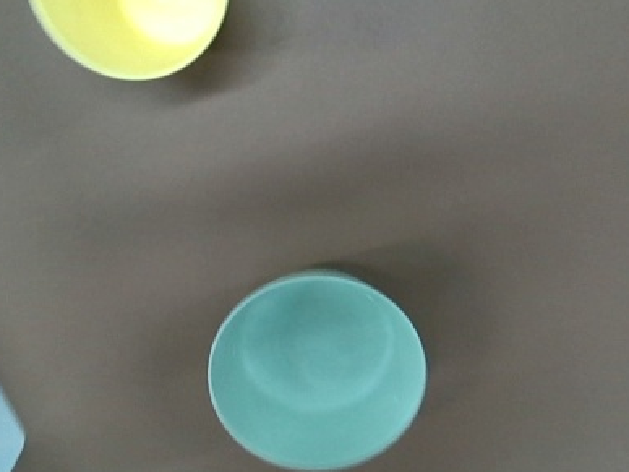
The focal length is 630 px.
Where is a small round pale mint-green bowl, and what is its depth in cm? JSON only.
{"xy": [316, 369], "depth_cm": 38.3}
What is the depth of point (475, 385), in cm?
39.9
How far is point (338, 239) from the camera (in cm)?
36.1
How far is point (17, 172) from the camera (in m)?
0.336
